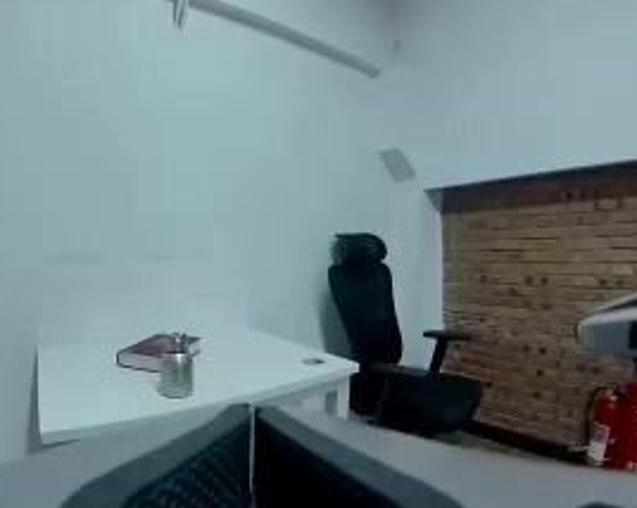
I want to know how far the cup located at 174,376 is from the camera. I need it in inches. 28.7
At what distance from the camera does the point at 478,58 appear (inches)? 71.0
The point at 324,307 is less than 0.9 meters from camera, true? No.
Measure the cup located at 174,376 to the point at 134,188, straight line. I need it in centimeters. 73.8
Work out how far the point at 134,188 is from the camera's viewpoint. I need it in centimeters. 114.4
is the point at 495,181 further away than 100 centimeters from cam Yes.
